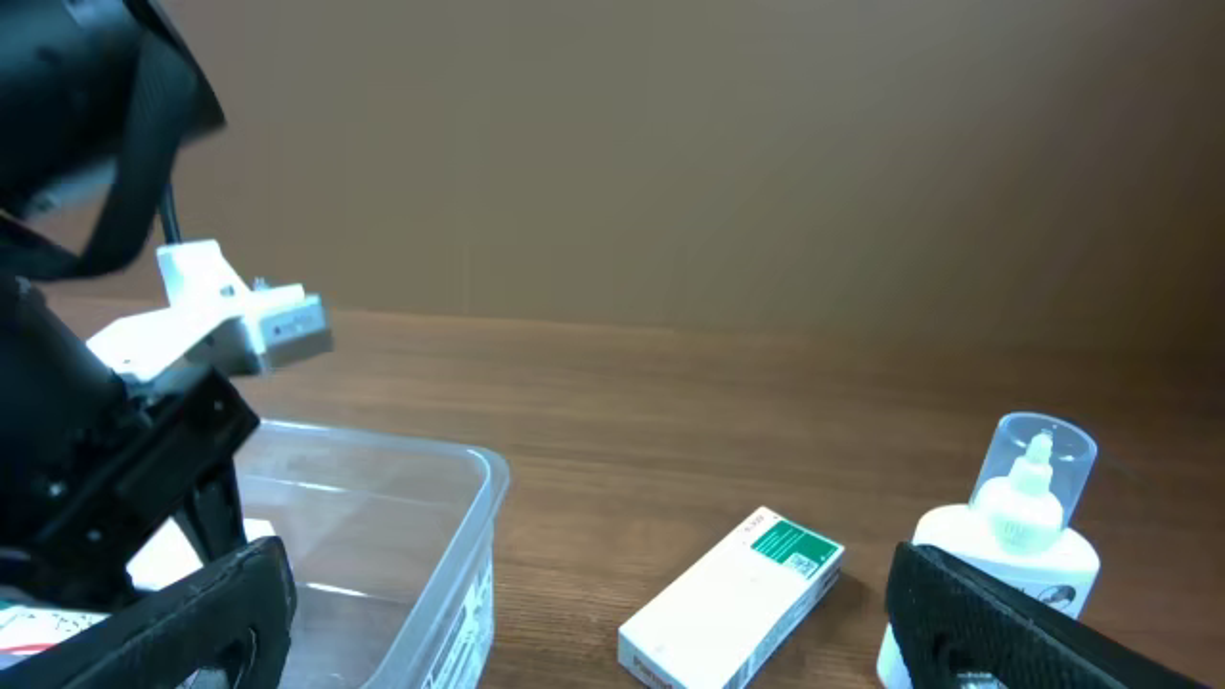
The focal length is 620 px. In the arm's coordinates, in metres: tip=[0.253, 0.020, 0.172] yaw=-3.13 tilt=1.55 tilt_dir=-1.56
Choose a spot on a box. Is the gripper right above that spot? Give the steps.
Box: pixel (699, 640)
Spot straight below the gripper: below the picture
Gap right in the picture ≈ 0.042 m
Gap up in the picture ≈ 0.120 m
Picture right, in the arm's axes = (cos(yaw), sin(yaw)) = (cos(-3.13), sin(-3.13)) = (-1.000, -0.012)
Picture up, in the arm's axes = (-sin(yaw), cos(yaw)) = (0.012, -1.000)
Move = gap right · picture right + gap up · picture up = 0.042 · (-1.000, -0.012) + 0.120 · (0.012, -1.000) = (-0.041, -0.121) m
New position = tip + move = (0.253, 0.020) + (-0.041, -0.121) = (0.212, -0.101) m
Distance to move = √((-0.041)² + (-0.121)²) = 0.128 m
Lined up (within 0.02 m)? 0.128 ≥ 0.02, so no
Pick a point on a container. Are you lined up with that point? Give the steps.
Container: pixel (376, 500)
Spot straight below the gripper: below the picture
Gap right in the picture ≈ -0.113 m
Gap up in the picture ≈ 0.172 m
Picture right, in the arm's axes = (cos(yaw), sin(yaw)) = (cos(-3.13), sin(-3.13)) = (-1.000, -0.012)
Picture up, in the arm's axes = (-sin(yaw), cos(yaw)) = (0.012, -1.000)
Move = gap right · picture right + gap up · picture up = -0.113 · (-1.000, -0.012) + 0.172 · (0.012, -1.000) = (0.115, -0.171) m
New position = tip + move = (0.253, 0.020) + (0.115, -0.171) = (0.368, -0.151) m
Distance to move = √(0.115² + (-0.171)²) = 0.206 m
Lined up (within 0.02 m)? 0.206 ≥ 0.02, so no
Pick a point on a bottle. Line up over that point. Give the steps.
Bottle: pixel (1005, 533)
Spot straight below the gripper: below the picture
Gap right in the picture ≈ 0.145 m
Gap up in the picture ≈ 0.101 m
Picture right, in the arm's axes = (cos(yaw), sin(yaw)) = (cos(-3.13), sin(-3.13)) = (-1.000, -0.012)
Picture up, in the arm's axes = (-sin(yaw), cos(yaw)) = (0.012, -1.000)
Move = gap right · picture right + gap up · picture up = 0.145 · (-1.000, -0.012) + 0.101 · (0.012, -1.000) = (-0.144, -0.103) m
New position = tip + move = (0.253, 0.020) + (-0.144, -0.103) = (0.109, -0.083) m
Distance to move = √((-0.144)² + (-0.103)²) = 0.177 m
Lined up before the move (within 0.02 m)? 0.177 ≥ 0.02, so no
